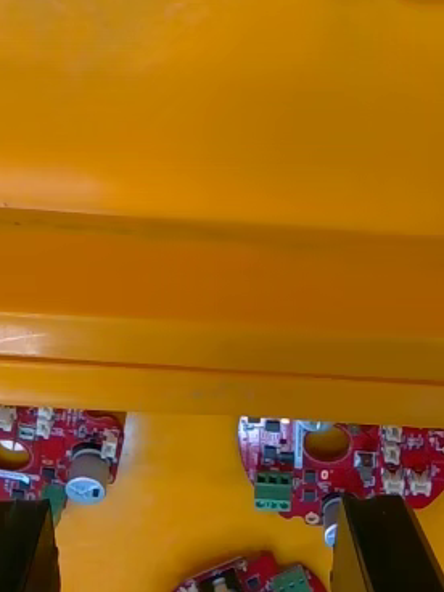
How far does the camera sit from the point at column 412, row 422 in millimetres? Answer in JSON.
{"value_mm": 199}

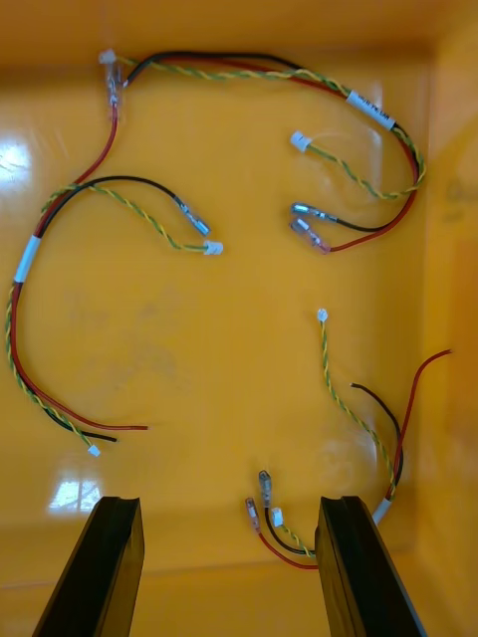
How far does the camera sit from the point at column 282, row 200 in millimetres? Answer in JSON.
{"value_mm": 182}

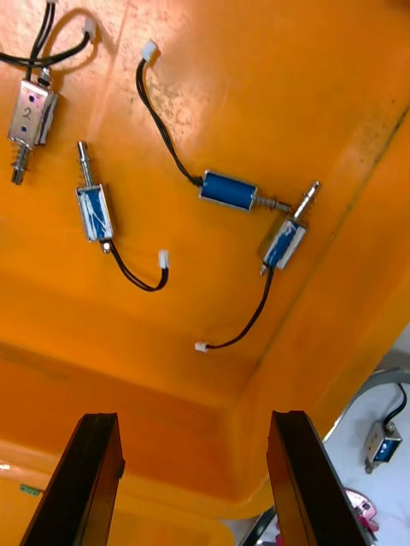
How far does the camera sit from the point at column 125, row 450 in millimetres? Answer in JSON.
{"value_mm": 200}

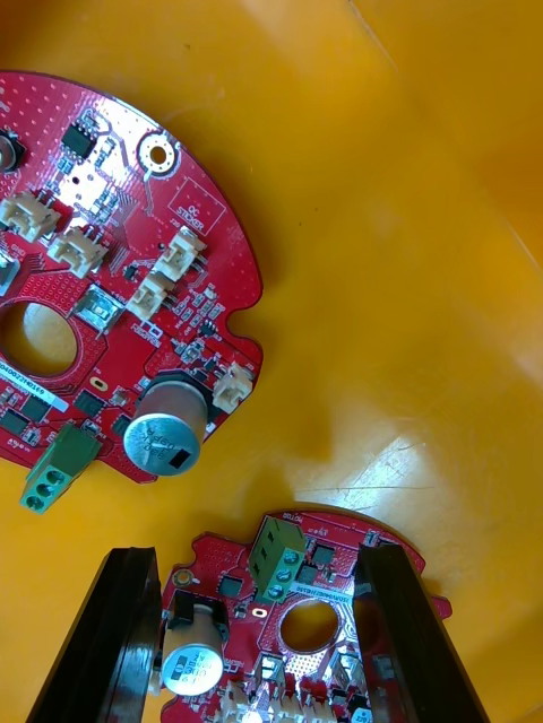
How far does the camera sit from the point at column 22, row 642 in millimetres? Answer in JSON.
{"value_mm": 138}

